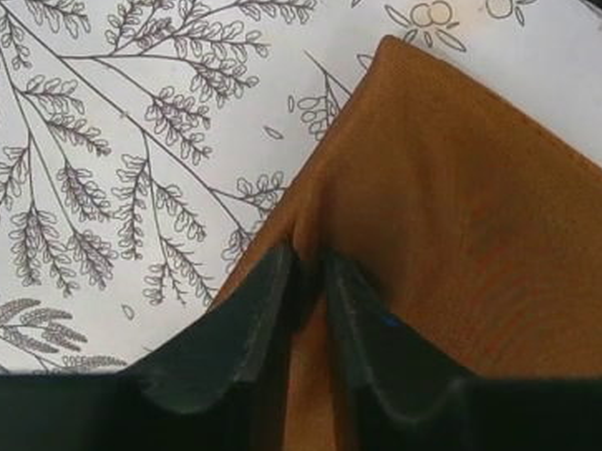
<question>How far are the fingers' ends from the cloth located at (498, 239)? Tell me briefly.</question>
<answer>Straight-line range from the fingertips to the cloth located at (498, 239): 0.043 metres.</answer>
